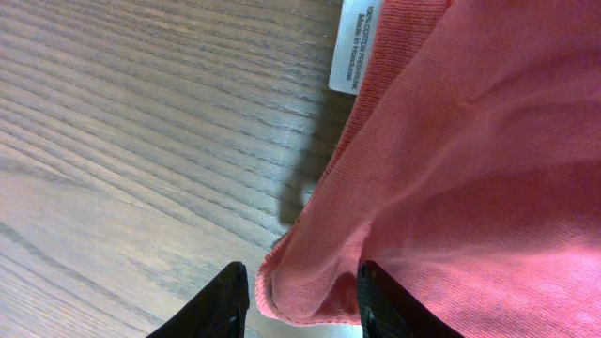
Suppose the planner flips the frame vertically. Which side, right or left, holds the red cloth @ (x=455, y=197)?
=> Right
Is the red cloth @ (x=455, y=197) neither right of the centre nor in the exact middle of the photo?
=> No
